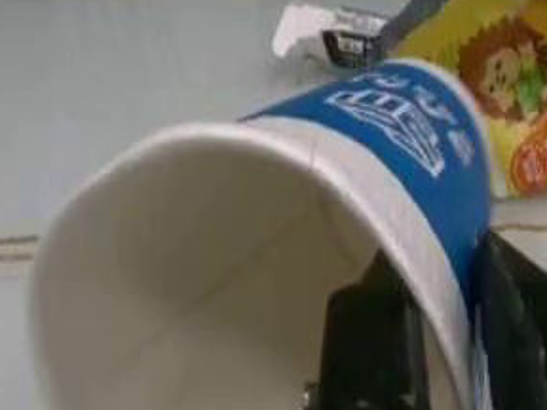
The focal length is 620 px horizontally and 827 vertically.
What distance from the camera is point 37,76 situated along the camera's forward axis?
1.237ft

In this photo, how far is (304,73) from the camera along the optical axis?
34.0 centimetres

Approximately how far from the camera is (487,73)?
0.224 meters

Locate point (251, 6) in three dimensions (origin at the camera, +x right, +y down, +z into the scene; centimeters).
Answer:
(-1.2, -10.1, 43.9)

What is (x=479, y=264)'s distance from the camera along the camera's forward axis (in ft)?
0.391

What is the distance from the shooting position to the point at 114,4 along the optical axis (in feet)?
1.570

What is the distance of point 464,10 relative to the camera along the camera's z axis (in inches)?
8.29

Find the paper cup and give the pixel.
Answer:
[272, 302]

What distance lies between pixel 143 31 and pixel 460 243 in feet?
1.095

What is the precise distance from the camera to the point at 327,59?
32.8 cm

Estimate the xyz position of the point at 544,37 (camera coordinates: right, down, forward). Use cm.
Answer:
(10.0, -4.7, 21.7)

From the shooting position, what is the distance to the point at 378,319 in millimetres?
100

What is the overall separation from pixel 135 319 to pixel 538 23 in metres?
0.161
